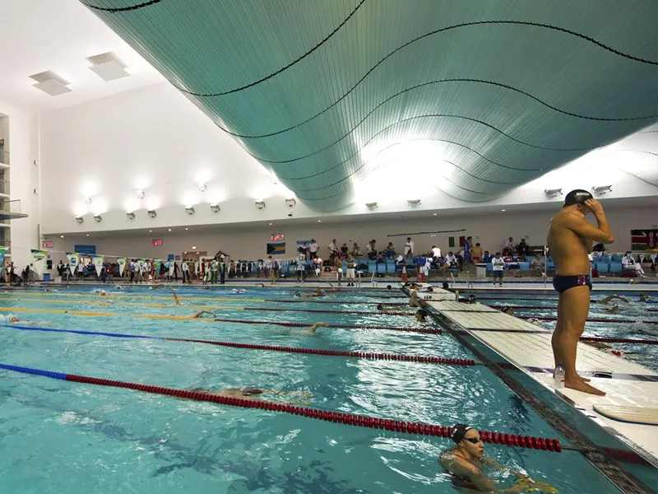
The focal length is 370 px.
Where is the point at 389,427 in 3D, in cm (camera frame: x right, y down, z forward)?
(39, 115, 234)

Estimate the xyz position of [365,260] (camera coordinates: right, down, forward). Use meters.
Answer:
(1.60, 0.59, 16.03)

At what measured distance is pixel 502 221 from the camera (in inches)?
634

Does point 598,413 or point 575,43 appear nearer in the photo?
point 598,413

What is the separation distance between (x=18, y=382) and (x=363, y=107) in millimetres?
5646

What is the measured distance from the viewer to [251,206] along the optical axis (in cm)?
1667

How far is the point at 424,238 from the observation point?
17.1 m

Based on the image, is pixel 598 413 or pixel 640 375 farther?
pixel 640 375

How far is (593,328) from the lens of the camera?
17.3ft

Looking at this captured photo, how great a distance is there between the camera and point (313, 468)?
197 centimetres

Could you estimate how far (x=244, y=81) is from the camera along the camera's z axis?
170 inches

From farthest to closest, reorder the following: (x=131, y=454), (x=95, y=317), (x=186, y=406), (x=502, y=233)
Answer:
(x=502, y=233)
(x=95, y=317)
(x=186, y=406)
(x=131, y=454)

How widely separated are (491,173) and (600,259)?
646 centimetres

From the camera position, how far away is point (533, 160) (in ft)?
27.3

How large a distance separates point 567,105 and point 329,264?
12006mm

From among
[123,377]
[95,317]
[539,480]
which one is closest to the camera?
[539,480]

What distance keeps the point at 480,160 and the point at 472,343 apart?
6001 millimetres

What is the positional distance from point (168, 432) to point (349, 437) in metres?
1.15

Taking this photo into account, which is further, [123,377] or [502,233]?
[502,233]

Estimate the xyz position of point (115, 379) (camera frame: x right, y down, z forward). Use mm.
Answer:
(-1968, 1217, 3387)

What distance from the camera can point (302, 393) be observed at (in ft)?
9.80

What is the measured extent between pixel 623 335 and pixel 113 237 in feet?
80.2

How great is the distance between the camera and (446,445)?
2141 millimetres
